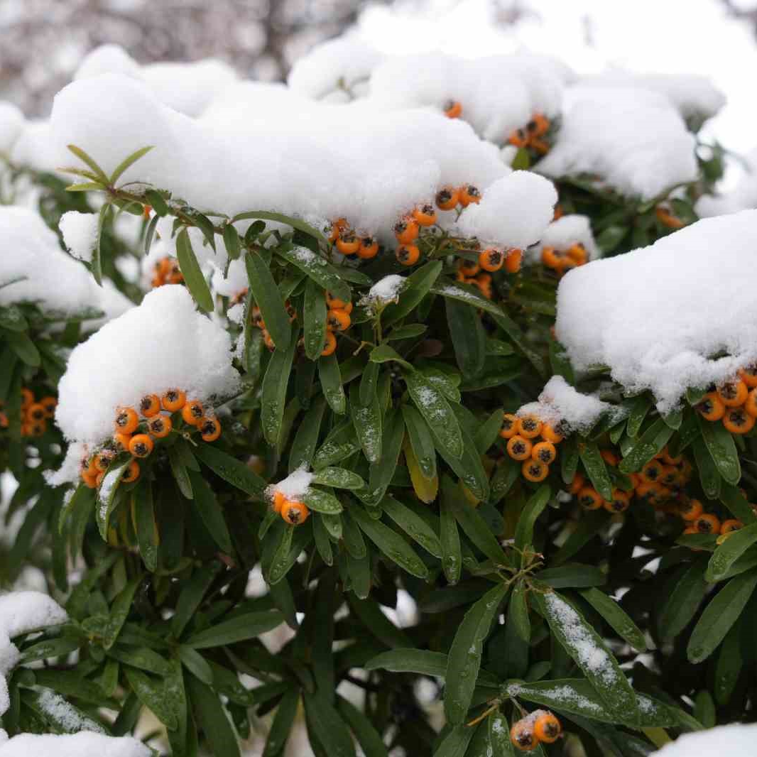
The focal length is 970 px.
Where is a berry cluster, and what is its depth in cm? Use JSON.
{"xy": [147, 432], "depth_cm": 27.4}
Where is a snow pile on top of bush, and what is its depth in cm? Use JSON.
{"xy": [279, 159], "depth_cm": 28.4}
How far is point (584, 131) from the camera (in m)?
0.380
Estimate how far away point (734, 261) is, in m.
0.267
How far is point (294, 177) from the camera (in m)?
0.282
